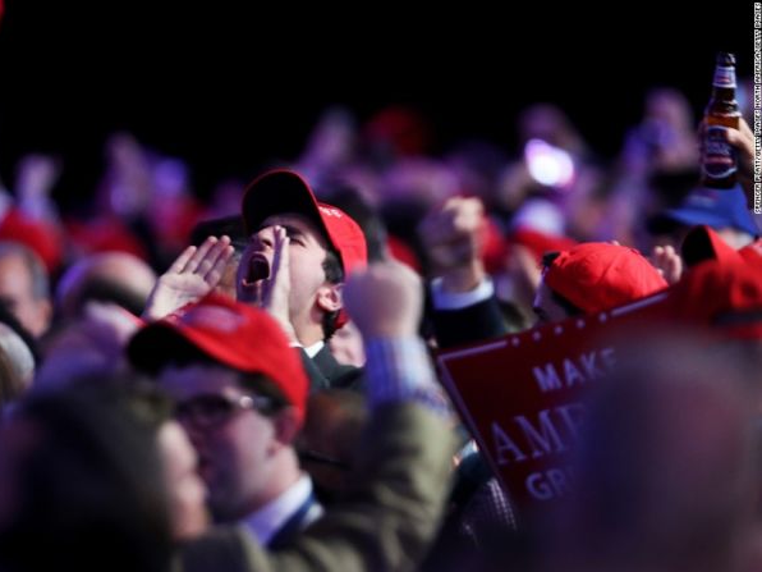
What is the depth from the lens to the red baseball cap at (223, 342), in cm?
769.9
